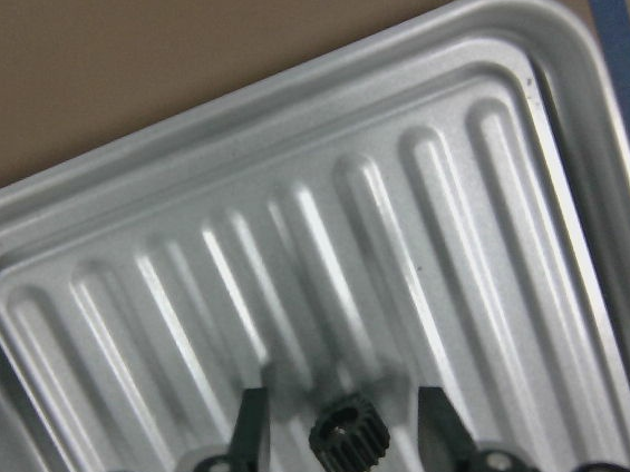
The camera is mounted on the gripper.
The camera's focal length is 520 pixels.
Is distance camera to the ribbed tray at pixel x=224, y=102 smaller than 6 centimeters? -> No.
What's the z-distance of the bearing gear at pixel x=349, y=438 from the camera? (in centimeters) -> Around 14.2 centimeters.
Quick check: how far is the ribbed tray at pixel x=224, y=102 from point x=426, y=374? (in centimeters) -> Around 10.0 centimeters.
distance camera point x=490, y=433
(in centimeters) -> Around 16.5 centimeters.
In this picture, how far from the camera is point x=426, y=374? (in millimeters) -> Around 160 millimeters.
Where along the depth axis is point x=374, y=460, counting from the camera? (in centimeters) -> Around 14.2 centimeters.
